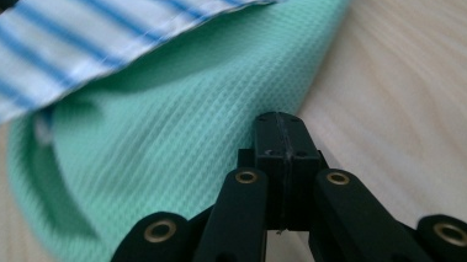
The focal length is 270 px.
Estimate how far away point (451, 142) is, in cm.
11.1
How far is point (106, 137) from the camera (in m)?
0.086
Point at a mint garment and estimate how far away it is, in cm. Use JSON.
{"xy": [153, 127], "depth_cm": 8.6}
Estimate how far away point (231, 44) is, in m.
0.111
